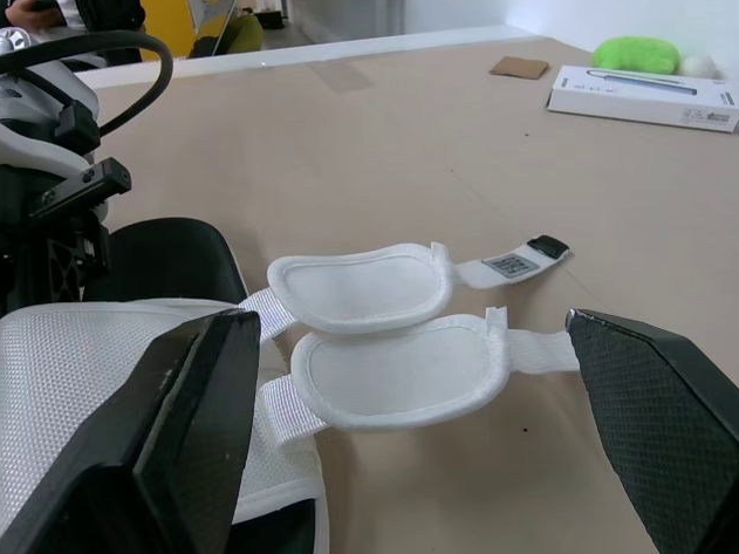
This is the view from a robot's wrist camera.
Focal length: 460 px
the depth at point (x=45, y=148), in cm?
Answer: 19.2
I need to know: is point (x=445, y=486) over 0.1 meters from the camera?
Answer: yep
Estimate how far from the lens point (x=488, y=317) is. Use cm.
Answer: 18.6
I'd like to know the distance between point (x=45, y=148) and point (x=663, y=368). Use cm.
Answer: 23.2
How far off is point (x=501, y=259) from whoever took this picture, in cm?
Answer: 27.9
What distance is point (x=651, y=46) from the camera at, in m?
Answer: 0.554
